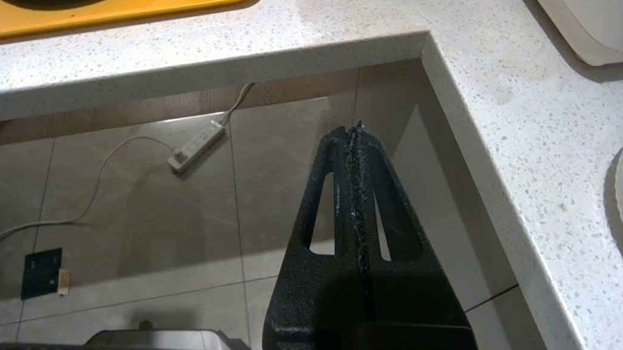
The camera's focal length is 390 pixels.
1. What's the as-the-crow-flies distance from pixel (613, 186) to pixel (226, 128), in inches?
My estimate is 45.2 in.
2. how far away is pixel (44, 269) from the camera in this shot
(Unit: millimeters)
1092 mm from the camera.
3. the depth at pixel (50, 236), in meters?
Estimated at 1.135 m.
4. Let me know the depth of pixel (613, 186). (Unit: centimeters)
The camera is 28.4 cm from pixel (613, 186).
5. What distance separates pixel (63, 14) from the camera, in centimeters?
I'd estimate 37.6 cm.
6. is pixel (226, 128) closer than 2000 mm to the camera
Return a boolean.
True
